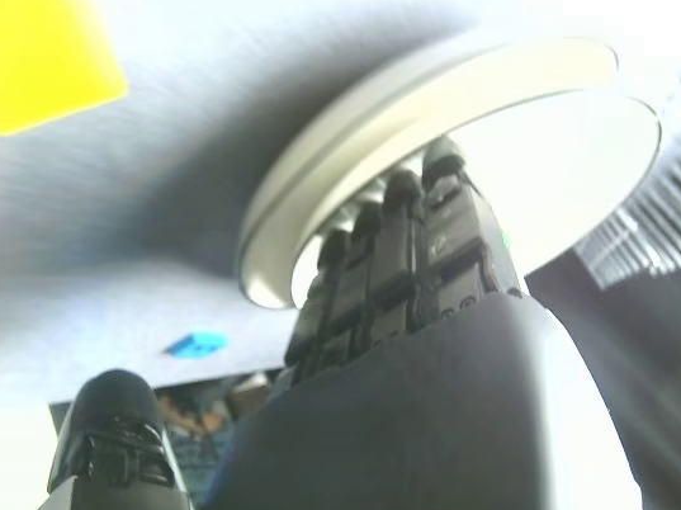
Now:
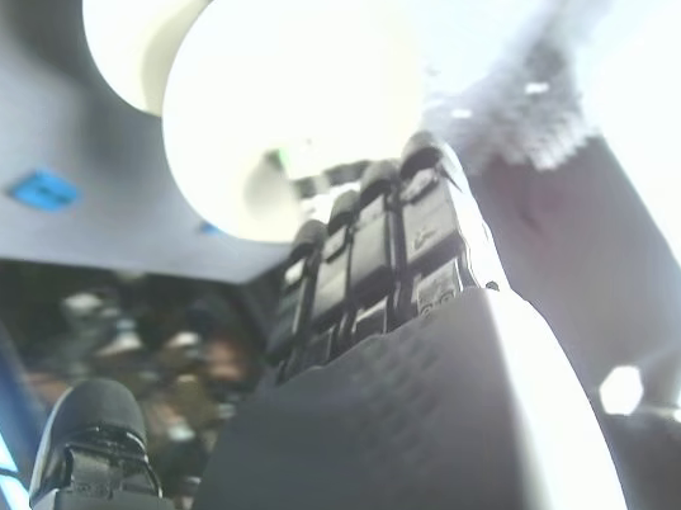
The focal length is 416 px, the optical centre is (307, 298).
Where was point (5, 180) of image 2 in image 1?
[167, 346]
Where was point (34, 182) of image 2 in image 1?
[190, 344]
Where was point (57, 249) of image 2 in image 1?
[206, 372]
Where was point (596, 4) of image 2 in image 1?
out of view
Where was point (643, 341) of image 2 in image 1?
out of view
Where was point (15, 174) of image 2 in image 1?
[175, 340]
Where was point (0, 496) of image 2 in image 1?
out of view
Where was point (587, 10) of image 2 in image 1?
out of view
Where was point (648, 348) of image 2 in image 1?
out of view
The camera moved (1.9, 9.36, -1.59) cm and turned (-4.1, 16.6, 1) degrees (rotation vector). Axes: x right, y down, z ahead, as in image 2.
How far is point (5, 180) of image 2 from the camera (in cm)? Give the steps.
Match in image 1: (167, 346)
Lens distortion: small
With the camera's turn undone = (167, 346) rotated by (4.1, -16.6, -1) degrees = (16, 325)
Shift in y = 325 - 180 = 145 px
Pixels from centre = 325 - 298 = 27 px
Depth = (focal length · move down - pixels from centre · move ahead) / shift = (416 · 9.36 - 27 · (-1.59)) / 145 = (3893.76 - (-42.93)) / 145 = 3936.69 / 145 = 27.1 cm
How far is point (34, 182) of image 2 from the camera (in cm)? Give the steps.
Match in image 1: (190, 344)
Lens distortion: small
With the camera's turn undone = (190, 344) rotated by (4.1, -16.6, -1) degrees = (46, 322)
Shift in y = 322 - 182 = 140 px
Pixels from centre = 322 - 298 = 24 px
Depth = (focal length · move down - pixels from centre · move ahead) / shift = (416 · 9.36 - 24 · (-1.59)) / 140 = (3893.76 - (-38.16)) / 140 = 3931.92 / 140 = 28.1 cm
